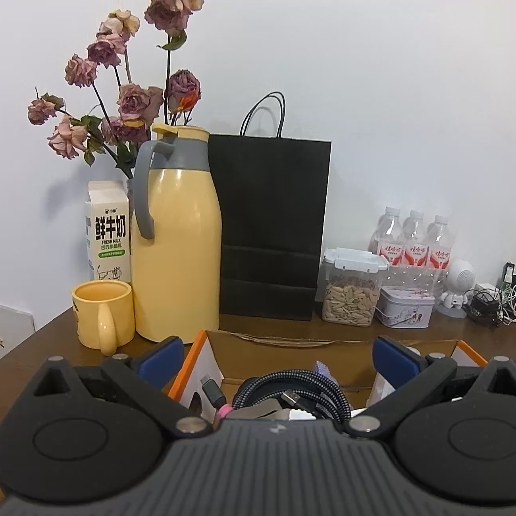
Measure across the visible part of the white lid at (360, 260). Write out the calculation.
Real size ≈ 11.7 cm
Edge pixels: (324, 256), (388, 264)
Apparent size = √((388 - 324)² + (264 - 256)²) = 64 px
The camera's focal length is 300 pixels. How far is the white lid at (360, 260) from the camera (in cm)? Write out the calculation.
Depth = focal length × real size / apparent size = 300 × 11.7 / 64 = 54.8 cm
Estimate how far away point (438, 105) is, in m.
0.55
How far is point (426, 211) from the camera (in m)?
0.61
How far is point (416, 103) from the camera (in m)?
0.55
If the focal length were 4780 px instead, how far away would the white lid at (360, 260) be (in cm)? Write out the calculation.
Depth = focal length × real size / apparent size = 4780 × 11.7 / 64 = 873.8 cm
